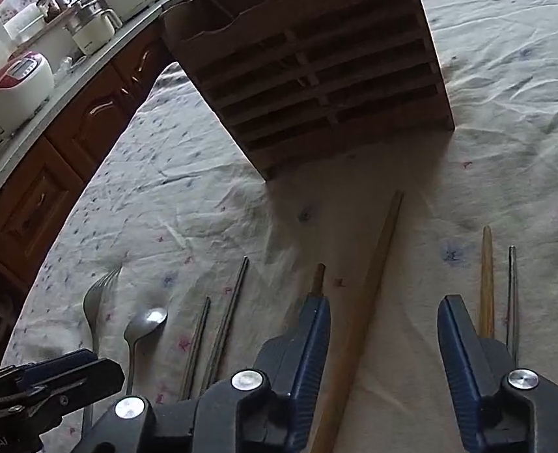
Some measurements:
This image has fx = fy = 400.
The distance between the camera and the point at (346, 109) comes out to 0.238 m.
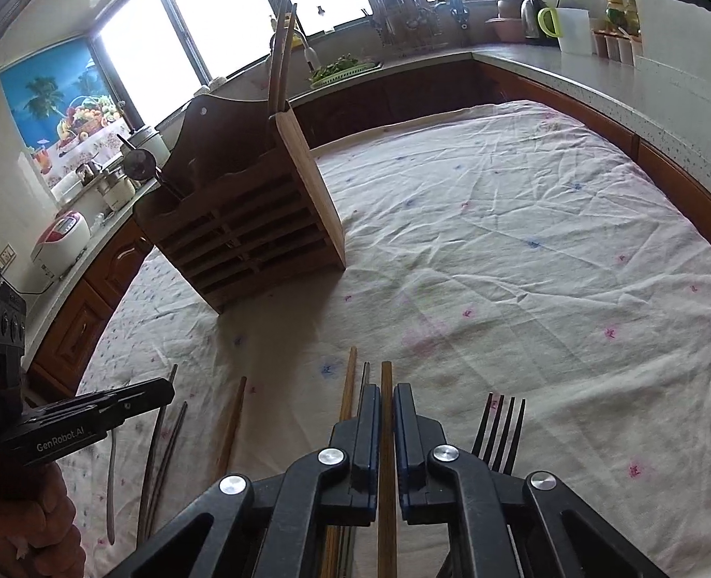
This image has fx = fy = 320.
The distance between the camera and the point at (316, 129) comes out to 1.176 m.
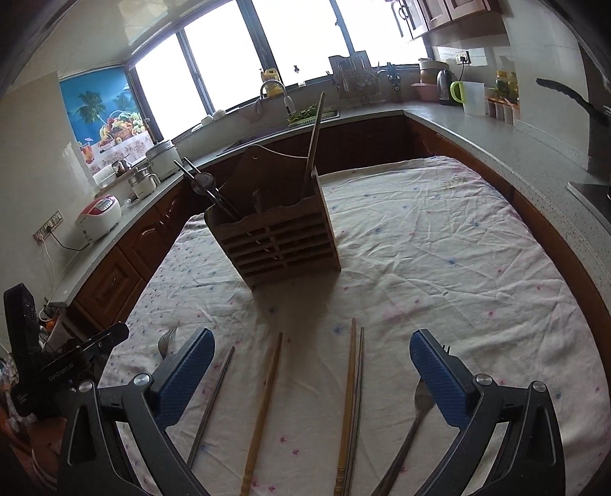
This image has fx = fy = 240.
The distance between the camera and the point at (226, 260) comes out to 0.432 m.
